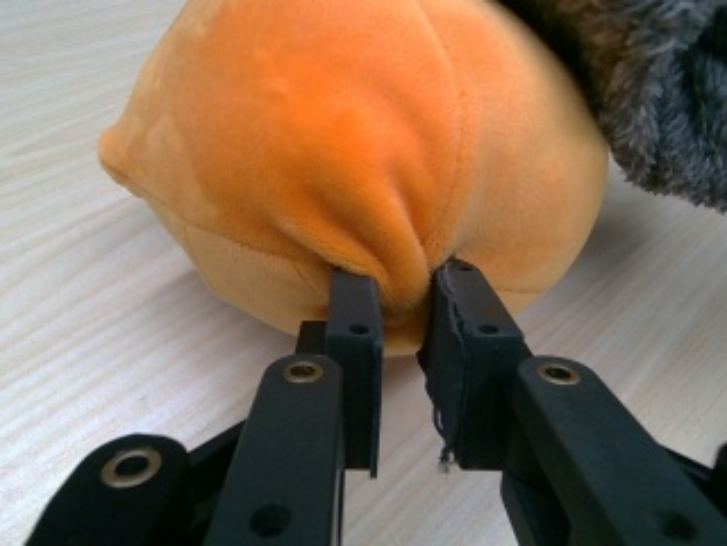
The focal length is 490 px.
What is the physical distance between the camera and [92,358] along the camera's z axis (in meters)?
0.158

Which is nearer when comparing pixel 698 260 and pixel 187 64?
pixel 187 64

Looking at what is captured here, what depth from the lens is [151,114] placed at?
4.29 inches

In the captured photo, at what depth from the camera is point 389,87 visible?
3.45 inches

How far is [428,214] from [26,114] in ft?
0.758

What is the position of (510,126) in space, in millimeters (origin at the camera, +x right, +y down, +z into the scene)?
(33, -33, 112)

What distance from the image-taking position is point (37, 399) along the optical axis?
14.8 centimetres

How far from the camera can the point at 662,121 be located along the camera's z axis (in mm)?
134

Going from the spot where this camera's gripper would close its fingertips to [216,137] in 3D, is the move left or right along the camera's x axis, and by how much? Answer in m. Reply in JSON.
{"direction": "left", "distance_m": 0.037}

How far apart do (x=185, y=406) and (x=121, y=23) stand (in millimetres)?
254

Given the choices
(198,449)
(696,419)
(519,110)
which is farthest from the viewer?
(696,419)

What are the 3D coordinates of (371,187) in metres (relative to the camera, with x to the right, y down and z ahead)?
(0.001, -0.015, 0.087)

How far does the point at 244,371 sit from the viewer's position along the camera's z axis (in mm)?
161

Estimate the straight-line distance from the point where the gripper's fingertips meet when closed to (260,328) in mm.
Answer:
76

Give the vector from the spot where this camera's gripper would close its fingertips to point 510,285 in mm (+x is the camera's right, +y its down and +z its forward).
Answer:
(26, -3, 6)

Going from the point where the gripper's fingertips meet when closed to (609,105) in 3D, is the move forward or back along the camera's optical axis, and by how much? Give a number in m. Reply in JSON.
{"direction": "forward", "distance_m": 0.018}

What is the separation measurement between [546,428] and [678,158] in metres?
0.111

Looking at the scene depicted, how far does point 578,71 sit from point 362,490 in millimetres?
131

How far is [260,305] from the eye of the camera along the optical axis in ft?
0.376

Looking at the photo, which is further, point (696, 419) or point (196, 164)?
point (696, 419)

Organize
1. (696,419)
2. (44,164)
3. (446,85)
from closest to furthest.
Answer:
(446,85) → (696,419) → (44,164)

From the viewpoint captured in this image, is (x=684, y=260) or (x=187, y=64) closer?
(x=187, y=64)

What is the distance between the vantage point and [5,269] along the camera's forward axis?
6.91 inches

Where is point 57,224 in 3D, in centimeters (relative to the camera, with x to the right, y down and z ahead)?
(-12.0, -1.9, 19.1)

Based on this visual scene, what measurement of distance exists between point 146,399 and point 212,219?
82 mm

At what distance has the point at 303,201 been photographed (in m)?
0.091

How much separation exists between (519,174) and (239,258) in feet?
0.209
